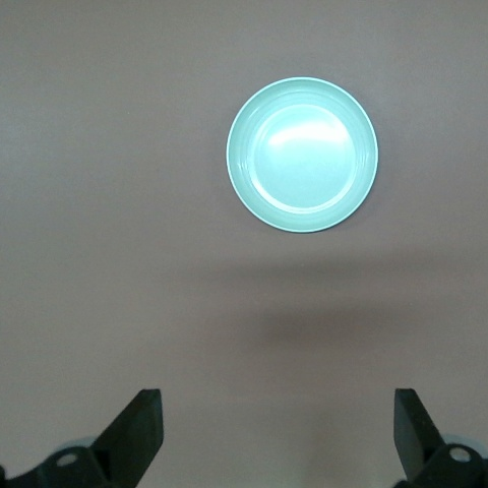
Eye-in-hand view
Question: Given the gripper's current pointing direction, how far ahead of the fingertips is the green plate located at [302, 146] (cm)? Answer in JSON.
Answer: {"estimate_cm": 38}

